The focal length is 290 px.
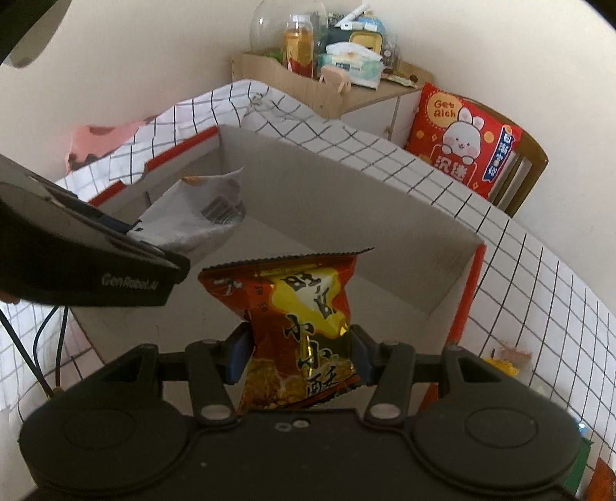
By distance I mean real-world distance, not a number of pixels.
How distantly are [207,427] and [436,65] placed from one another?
111.1 cm

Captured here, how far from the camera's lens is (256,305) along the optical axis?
0.124 m

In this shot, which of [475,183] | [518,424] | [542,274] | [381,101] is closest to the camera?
[518,424]

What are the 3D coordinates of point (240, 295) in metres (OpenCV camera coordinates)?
(-0.028, 0.015, 0.125)

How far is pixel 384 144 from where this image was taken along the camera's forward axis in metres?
0.463

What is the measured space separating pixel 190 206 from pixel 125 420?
0.154 m

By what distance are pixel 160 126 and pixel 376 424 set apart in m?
0.541

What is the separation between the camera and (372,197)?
22.4 centimetres

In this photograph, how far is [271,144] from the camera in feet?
0.815

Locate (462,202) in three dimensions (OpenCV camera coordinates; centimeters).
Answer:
(24.3, -9.2, 38.0)

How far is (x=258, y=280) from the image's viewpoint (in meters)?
0.125

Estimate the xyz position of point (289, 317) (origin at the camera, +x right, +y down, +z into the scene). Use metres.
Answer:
(-0.006, 0.024, 0.123)

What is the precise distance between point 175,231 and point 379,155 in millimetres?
373

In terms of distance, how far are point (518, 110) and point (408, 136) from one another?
1.373ft

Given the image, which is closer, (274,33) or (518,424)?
(518,424)

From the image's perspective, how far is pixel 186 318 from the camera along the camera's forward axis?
0.240 m

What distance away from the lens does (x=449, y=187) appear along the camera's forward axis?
40.0 centimetres

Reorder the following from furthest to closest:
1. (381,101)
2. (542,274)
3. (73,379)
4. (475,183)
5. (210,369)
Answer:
(475,183) → (381,101) → (542,274) → (73,379) → (210,369)

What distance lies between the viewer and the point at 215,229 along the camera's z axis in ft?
0.619

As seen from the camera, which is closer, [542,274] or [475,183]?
[542,274]

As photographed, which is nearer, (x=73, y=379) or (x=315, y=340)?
(x=315, y=340)

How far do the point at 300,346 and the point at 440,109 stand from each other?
2.945ft

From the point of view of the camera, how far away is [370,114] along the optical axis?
0.598 meters
